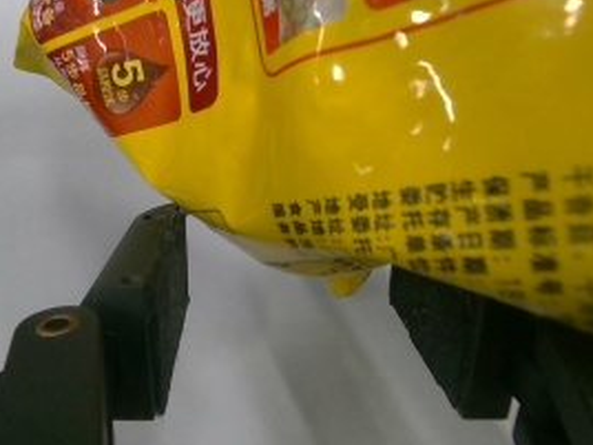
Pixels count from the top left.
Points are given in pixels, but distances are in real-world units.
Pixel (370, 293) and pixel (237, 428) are 0.055m apart.
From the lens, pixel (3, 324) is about 0.142m away.
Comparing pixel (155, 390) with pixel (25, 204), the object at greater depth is pixel (25, 204).
